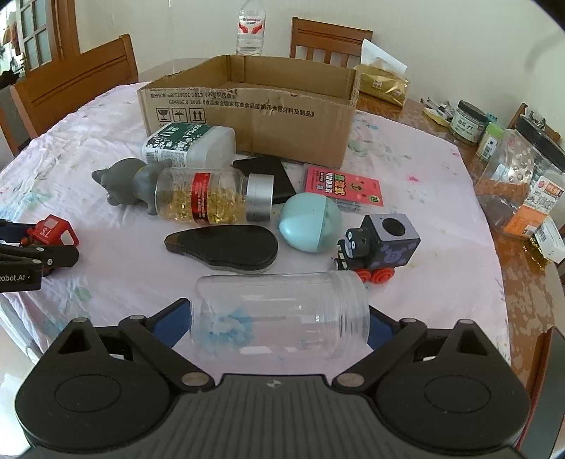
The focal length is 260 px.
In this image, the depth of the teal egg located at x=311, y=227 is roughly 194 millimeters.
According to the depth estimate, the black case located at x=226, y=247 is 190 millimeters from the camera.
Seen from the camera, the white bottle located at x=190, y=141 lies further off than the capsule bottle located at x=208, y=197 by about 40 millimeters.
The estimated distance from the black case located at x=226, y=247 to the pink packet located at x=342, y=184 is 132 millimeters.
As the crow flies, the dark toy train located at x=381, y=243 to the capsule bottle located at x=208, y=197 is 123 millimeters.
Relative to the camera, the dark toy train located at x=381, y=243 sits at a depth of 154 millimeters.
